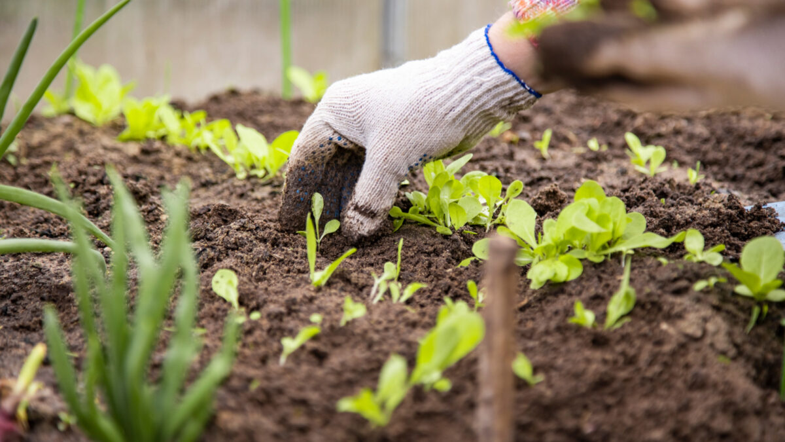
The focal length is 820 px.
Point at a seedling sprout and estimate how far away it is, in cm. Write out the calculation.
Pixel: (311, 257)
Edges: (307, 214), (326, 281)
Apparent span = √((326 - 307)² + (281 - 214)²) = 70 px
Actual span ≈ 5.0 cm
Depth = focal length × actual span / apparent span = 820 × 5.0 / 70 = 58.6 cm
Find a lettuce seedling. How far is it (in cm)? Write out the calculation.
Pixel: (427, 366)
Edges: (361, 414), (479, 313)
Apparent span = √((479 - 361)² + (414 - 313)²) = 155 px
Actual span ≈ 8.4 cm
Depth = focal length × actual span / apparent span = 820 × 8.4 / 155 = 44.4 cm
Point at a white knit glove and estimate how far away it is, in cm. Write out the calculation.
Pixel: (396, 131)
Edges: (279, 214), (502, 65)
Apparent span = √((502 - 279)² + (214 - 65)²) = 268 px
Actual span ≈ 21.8 cm
Depth = focal length × actual span / apparent span = 820 × 21.8 / 268 = 66.7 cm
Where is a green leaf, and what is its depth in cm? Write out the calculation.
Pixel: (447, 342)
Edges: (415, 383), (471, 311)
Apparent span = √((471 - 415)² + (383 - 311)²) = 91 px
Actual span ≈ 5.0 cm
Depth = focal length × actual span / apparent span = 820 × 5.0 / 91 = 45.1 cm
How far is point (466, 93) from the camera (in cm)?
64.0
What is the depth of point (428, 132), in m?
0.65
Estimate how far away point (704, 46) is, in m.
0.45
